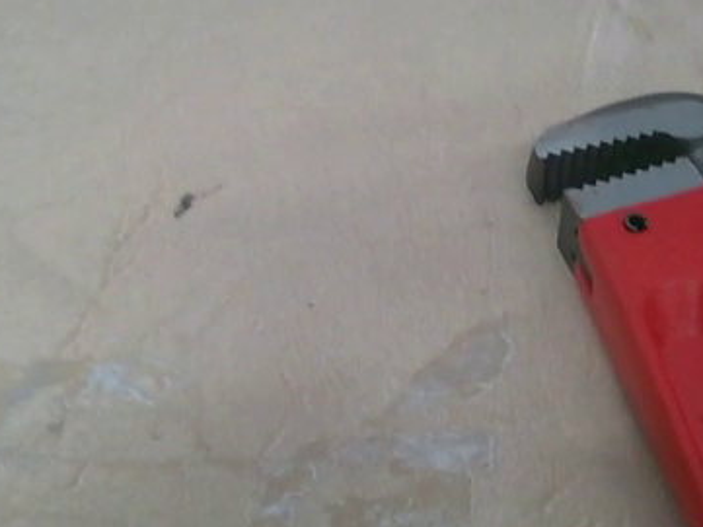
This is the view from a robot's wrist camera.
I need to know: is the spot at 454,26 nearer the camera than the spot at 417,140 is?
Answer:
No.
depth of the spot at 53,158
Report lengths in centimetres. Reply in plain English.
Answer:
Maybe 22.2 cm.
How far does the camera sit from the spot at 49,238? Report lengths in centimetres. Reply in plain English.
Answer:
It's roughly 20.2 cm from the lens.
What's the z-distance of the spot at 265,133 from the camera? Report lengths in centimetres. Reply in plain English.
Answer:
The depth is 22.4 cm.
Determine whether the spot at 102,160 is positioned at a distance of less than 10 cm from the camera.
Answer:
No.
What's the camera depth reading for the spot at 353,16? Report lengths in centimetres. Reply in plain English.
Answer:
Depth: 26.0 cm.
